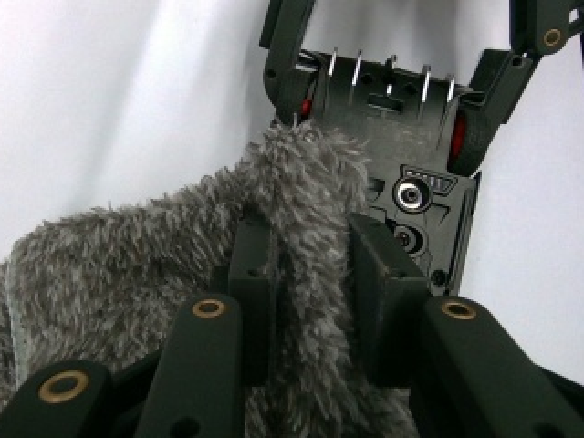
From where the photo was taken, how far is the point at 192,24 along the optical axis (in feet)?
0.585

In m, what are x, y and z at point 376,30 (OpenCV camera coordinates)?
(0.039, -0.088, 0.185)

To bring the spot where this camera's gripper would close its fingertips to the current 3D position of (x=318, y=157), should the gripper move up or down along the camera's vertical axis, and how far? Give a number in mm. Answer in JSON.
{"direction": "up", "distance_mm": 22}

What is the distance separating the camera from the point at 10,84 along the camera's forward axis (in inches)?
6.36

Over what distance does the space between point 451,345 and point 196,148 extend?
127 mm

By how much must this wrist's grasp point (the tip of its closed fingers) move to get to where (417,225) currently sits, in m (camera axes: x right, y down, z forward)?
(0.031, -0.006, 0.000)

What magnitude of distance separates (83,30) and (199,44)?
0.174 ft

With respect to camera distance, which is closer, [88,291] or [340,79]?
[88,291]

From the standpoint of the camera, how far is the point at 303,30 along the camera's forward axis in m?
0.136

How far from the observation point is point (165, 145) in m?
0.160

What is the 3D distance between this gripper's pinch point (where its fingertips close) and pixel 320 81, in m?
0.060

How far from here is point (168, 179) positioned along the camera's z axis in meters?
0.156

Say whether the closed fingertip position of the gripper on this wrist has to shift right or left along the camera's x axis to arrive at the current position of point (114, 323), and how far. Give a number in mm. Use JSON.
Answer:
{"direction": "left", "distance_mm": 49}

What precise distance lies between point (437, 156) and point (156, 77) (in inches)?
4.71

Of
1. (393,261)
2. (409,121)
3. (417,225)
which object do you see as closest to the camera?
(393,261)

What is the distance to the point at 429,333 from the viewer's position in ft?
0.220

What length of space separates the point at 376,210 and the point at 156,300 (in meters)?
0.066

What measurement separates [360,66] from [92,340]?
0.387 ft

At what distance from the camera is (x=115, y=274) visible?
0.331ft

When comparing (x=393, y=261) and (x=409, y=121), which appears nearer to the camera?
(x=393, y=261)

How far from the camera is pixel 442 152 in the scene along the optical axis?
134 millimetres

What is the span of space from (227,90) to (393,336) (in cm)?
13.1

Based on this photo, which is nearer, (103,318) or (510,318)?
(103,318)

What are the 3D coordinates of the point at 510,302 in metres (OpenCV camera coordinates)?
(0.083, 0.032, 0.154)

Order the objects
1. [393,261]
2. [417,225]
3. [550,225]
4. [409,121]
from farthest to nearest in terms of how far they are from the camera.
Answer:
[550,225] > [409,121] > [417,225] > [393,261]

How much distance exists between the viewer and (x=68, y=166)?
15.4cm

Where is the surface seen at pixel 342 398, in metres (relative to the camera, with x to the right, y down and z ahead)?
(0.010, 0.036, 0.079)
